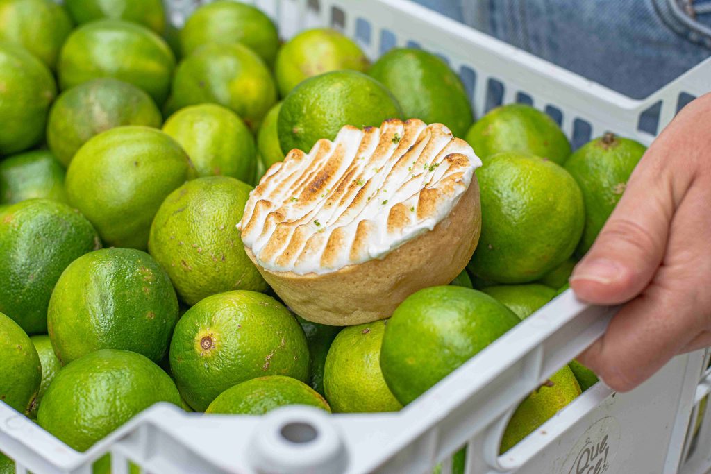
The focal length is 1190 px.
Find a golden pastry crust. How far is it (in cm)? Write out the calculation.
Position in the image: (365, 219)
Edge pixels: (257, 266), (478, 164)
Apparent size = √((478 - 257)² + (266 - 164)²) = 243 px
True size ≈ 8.3 cm
Depth = focal length × true size / apparent size = 1190 × 8.3 / 243 = 40.6 cm
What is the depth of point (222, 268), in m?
0.440
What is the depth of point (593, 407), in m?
0.374
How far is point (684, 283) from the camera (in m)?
0.361
